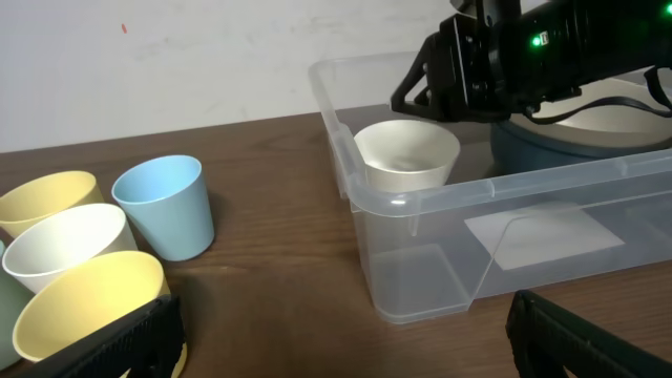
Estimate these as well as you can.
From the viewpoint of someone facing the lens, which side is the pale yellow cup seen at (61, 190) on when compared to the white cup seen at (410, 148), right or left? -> Right.
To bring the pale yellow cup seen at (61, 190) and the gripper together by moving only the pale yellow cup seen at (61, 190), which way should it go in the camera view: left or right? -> Right.
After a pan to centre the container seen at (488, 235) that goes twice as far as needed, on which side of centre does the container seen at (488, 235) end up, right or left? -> Left.
